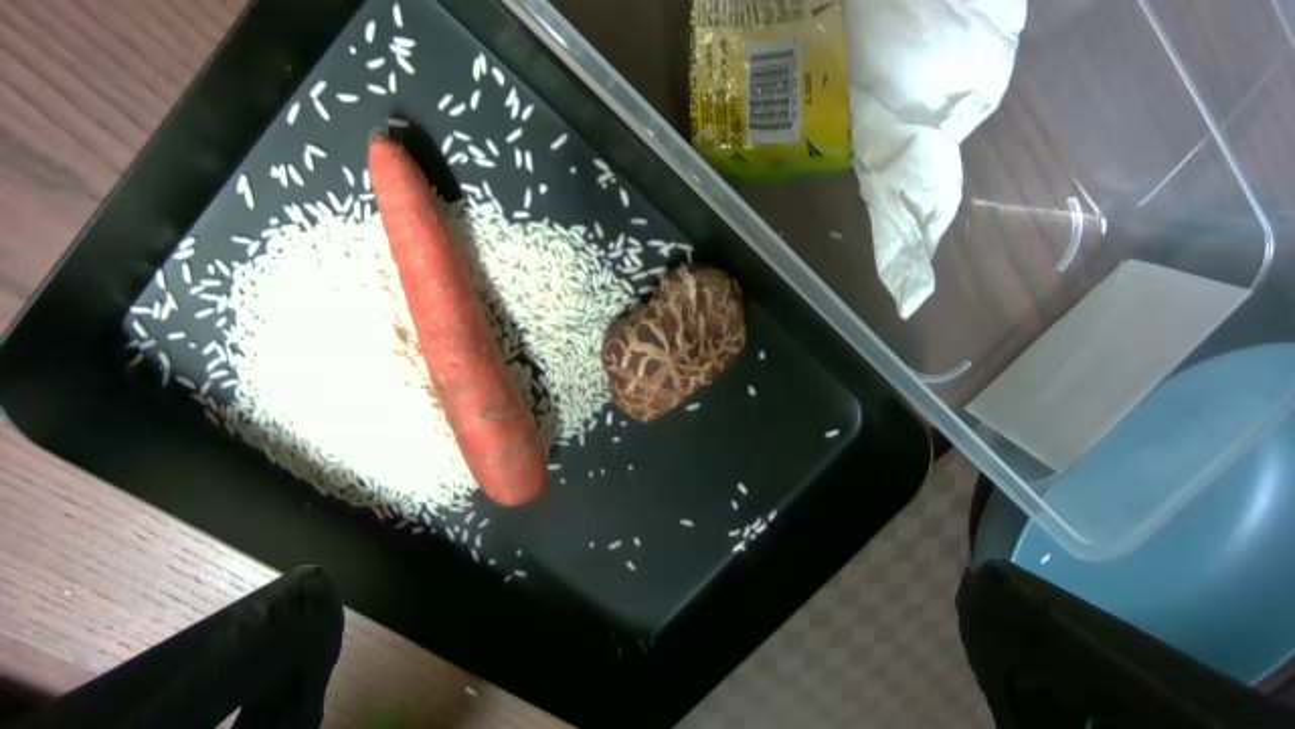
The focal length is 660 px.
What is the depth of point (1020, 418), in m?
0.267
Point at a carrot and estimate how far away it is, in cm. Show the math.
Position in the image: (488, 414)
Edges: (369, 147), (526, 500)
Apparent span = √((526 − 369)² + (500 − 147)²) = 386 px
Physical span ≈ 13.2 cm
Distance = focal length × physical span ÷ apparent span = 660 × 13.2 ÷ 386 = 22.6 cm
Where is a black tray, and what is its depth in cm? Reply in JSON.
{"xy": [610, 640], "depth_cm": 30.7}
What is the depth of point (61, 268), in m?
0.182
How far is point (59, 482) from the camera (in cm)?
24.0
